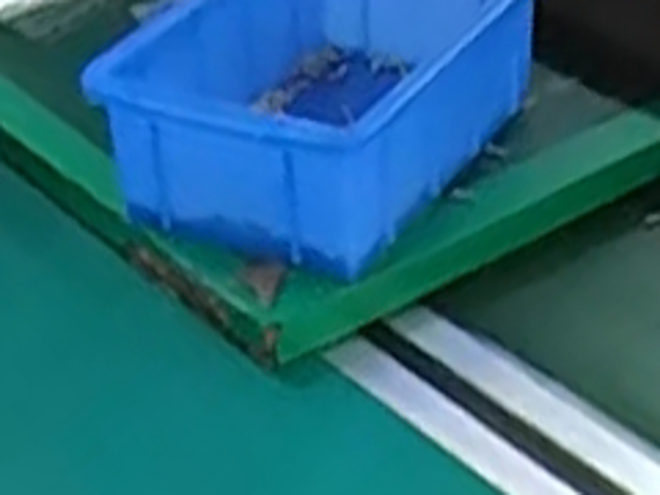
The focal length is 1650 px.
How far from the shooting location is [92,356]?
535mm

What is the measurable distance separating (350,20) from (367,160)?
12.6 centimetres

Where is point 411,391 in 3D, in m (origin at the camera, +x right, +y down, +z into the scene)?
(0.024, 0.043, 0.485)

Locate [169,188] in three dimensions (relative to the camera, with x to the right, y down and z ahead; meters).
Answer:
(-0.050, -0.018, 0.511)

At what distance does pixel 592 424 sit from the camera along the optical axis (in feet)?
1.551

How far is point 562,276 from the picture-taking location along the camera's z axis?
0.527 metres

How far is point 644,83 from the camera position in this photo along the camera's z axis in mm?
603

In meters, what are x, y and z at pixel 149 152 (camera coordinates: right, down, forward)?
(-0.055, -0.029, 0.508)

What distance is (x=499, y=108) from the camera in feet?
1.811

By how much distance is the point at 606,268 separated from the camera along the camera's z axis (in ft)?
1.737

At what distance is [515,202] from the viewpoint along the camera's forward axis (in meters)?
0.529

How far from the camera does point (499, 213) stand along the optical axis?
1.718 ft

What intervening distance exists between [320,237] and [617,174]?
117 mm

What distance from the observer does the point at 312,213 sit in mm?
488
